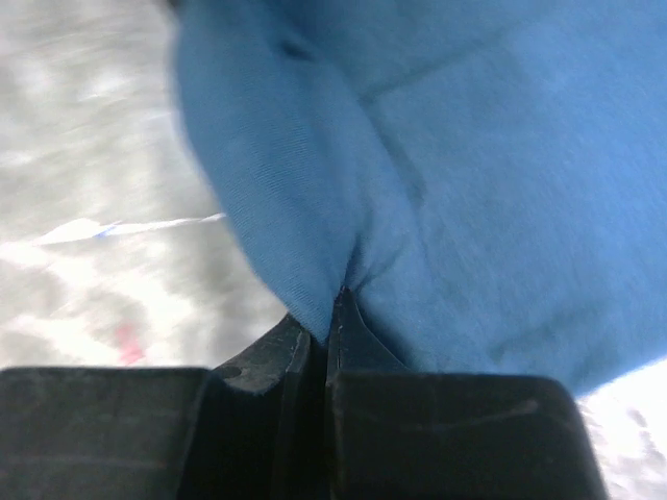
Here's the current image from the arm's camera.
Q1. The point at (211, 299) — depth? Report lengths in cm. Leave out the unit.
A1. 16.5

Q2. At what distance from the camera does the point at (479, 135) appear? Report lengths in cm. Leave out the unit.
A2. 15.0

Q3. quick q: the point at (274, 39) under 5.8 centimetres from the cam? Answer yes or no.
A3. no

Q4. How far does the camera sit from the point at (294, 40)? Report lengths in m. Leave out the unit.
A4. 0.142

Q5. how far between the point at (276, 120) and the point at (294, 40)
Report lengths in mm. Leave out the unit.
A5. 34

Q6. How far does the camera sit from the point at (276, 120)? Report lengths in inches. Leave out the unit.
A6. 5.1

